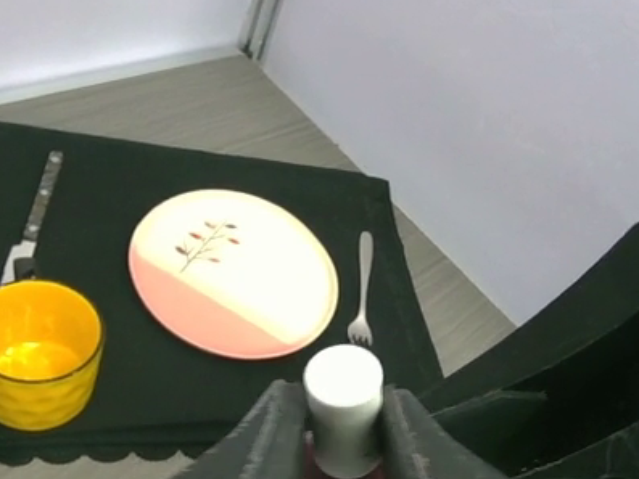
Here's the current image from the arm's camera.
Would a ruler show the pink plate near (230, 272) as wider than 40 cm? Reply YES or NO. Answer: NO
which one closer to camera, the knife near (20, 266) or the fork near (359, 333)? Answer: the knife
